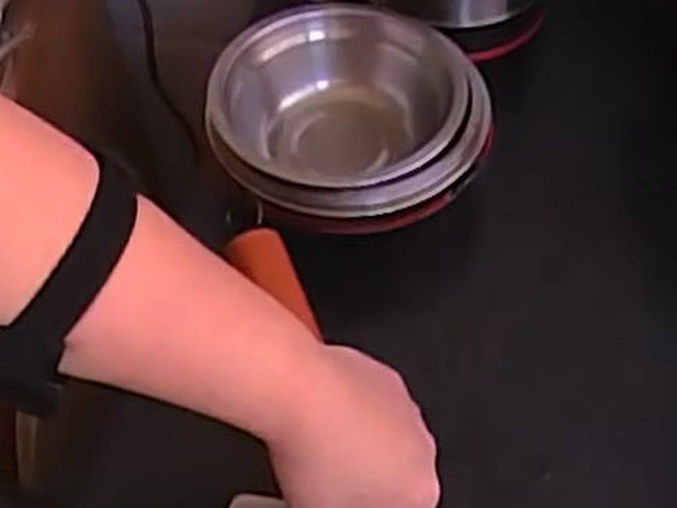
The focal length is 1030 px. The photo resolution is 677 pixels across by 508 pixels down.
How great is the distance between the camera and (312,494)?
0.453 m

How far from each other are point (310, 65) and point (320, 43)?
18 millimetres

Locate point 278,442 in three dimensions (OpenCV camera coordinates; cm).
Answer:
(-2.6, 8.1, 44.1)

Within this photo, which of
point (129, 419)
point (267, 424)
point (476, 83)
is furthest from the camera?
point (129, 419)

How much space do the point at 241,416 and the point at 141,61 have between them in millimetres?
451

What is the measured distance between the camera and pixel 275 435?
1.438 feet

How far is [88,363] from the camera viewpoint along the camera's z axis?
40.2 centimetres

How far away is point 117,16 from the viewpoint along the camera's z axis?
78.4 cm

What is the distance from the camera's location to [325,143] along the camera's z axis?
672 millimetres

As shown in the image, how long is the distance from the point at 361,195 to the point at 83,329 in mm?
229

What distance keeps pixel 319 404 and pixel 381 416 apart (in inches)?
1.51

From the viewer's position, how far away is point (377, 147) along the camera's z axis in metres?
0.656

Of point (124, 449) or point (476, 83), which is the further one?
point (124, 449)

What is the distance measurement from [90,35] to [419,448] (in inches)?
18.38

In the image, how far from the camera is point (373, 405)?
1.529ft

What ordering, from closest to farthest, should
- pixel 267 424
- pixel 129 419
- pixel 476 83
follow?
1. pixel 267 424
2. pixel 476 83
3. pixel 129 419

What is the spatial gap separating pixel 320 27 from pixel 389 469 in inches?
12.27

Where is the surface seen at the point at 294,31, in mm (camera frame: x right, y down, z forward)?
(-28, -139, 645)

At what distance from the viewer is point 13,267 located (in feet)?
1.157

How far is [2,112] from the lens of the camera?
14.34 inches

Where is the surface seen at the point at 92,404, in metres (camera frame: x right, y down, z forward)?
(-0.189, 0.115, 0.787)

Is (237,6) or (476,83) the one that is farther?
(237,6)
